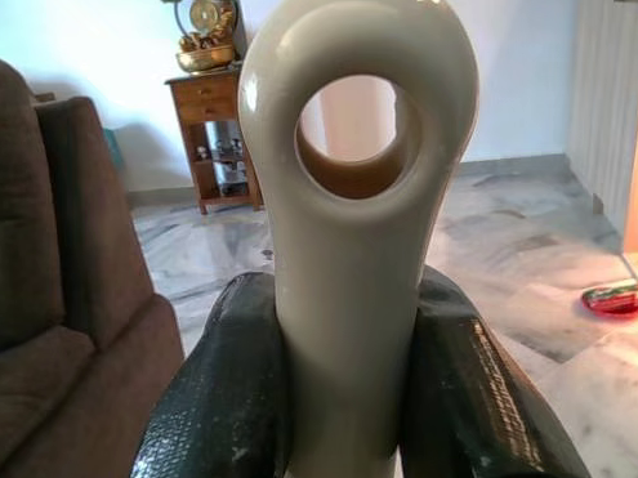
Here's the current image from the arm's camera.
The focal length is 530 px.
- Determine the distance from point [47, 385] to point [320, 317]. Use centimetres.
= 82.5
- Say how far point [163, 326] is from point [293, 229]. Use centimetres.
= 101.8
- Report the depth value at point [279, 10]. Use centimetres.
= 6.4
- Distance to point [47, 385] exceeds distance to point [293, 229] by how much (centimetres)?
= 69.0
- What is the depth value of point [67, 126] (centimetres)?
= 85.6
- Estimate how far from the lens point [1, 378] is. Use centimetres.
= 73.9
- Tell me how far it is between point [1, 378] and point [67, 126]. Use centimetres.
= 40.9
